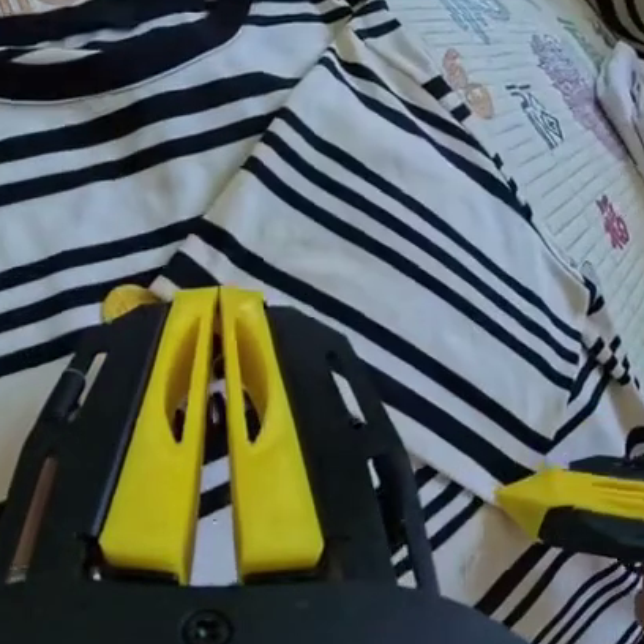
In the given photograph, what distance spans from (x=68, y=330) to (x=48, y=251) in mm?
40

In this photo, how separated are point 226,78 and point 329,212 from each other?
10.1 centimetres

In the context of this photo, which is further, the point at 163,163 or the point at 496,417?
the point at 496,417

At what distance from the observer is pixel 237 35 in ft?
0.800

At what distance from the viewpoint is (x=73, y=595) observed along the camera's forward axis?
4.6 cm

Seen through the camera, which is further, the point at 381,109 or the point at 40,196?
the point at 381,109

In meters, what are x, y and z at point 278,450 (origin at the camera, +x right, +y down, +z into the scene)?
(-0.007, 0.024, 0.080)

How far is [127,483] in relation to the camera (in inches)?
2.69

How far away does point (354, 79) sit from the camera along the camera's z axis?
0.888ft

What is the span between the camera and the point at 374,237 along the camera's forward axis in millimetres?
244

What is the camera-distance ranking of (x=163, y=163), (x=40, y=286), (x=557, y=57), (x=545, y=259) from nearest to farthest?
1. (x=40, y=286)
2. (x=163, y=163)
3. (x=545, y=259)
4. (x=557, y=57)

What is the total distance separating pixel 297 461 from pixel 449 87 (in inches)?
12.70

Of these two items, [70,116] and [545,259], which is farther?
[545,259]

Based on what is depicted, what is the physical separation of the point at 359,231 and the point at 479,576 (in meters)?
0.216

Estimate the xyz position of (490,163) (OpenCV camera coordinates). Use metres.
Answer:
(0.128, -0.112, 0.305)

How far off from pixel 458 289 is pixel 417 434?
88 millimetres

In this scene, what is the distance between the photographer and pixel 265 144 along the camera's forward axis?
0.221 m

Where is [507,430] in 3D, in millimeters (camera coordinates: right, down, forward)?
(113, 65, 257)

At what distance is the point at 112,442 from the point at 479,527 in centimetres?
23.9

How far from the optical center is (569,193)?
38.3cm

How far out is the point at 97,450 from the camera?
0.071 m

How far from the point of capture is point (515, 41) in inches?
17.50

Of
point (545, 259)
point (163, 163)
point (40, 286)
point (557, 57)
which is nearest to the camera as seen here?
point (40, 286)
